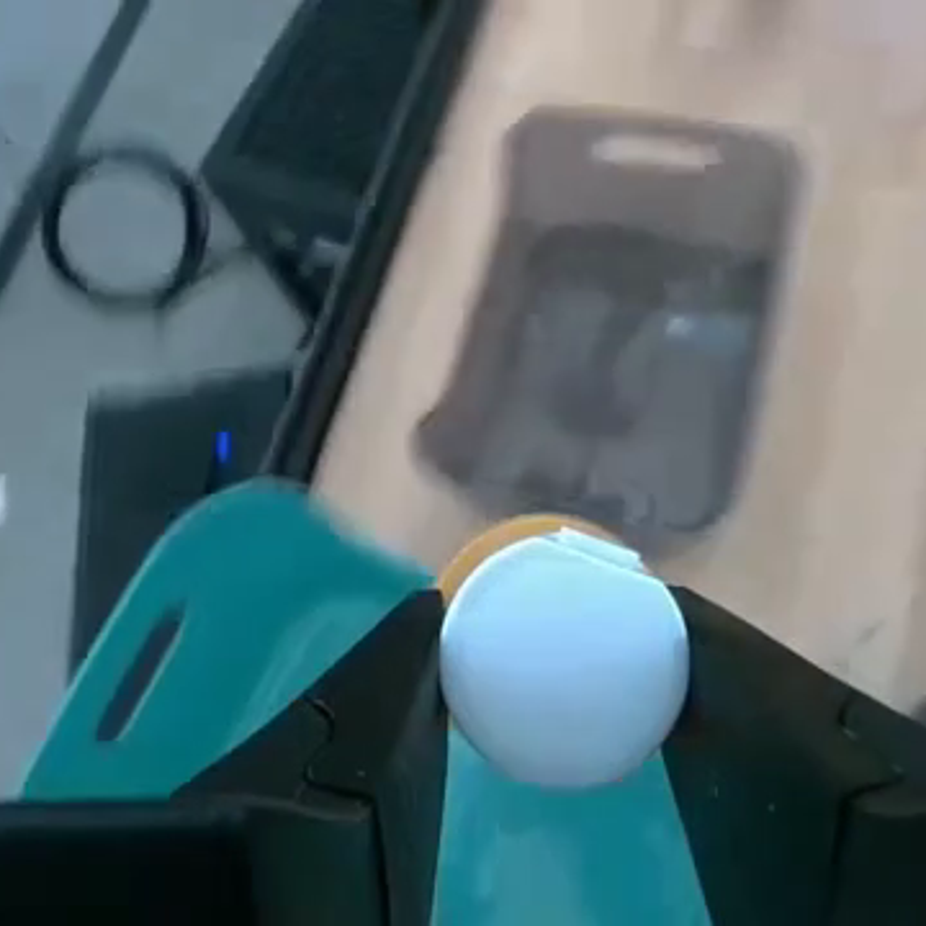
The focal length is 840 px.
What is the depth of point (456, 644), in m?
0.086
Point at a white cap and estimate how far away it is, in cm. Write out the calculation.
Position in the image: (564, 634)
Edges: (564, 531), (564, 785)
Span in pixels = 785 - 531 = 254 px
True span ≈ 2.7 cm
Depth = focal length · true span / span in pixels = 840 · 2.7 / 254 = 8.9 cm
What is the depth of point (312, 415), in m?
0.454
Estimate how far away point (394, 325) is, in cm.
47.8
